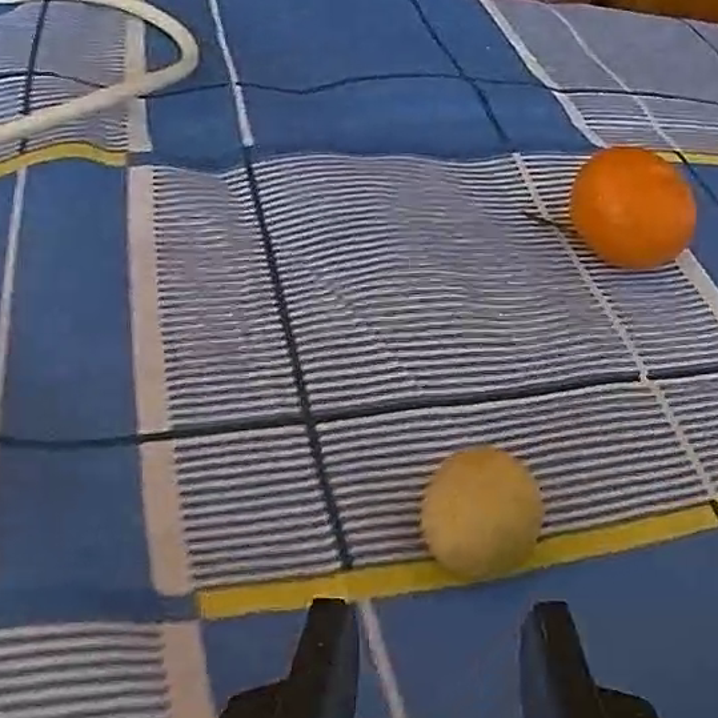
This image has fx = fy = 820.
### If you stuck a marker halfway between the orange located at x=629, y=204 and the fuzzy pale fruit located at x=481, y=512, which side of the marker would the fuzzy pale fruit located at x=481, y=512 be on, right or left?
left

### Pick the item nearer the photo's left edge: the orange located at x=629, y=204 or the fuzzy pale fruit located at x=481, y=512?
the fuzzy pale fruit

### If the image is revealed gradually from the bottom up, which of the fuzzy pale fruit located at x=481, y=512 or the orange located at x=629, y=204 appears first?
the fuzzy pale fruit

